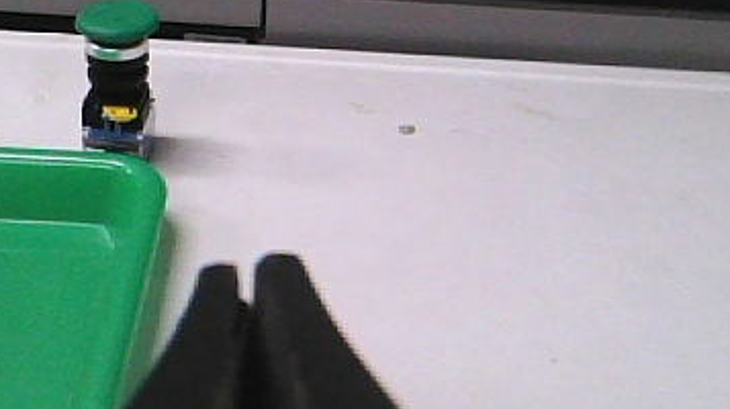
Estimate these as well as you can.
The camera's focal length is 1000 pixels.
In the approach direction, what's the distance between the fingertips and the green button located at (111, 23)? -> I'd say 33.8 cm.
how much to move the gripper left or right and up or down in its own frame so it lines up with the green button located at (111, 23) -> Go 6.3 cm left and 7.3 cm down.
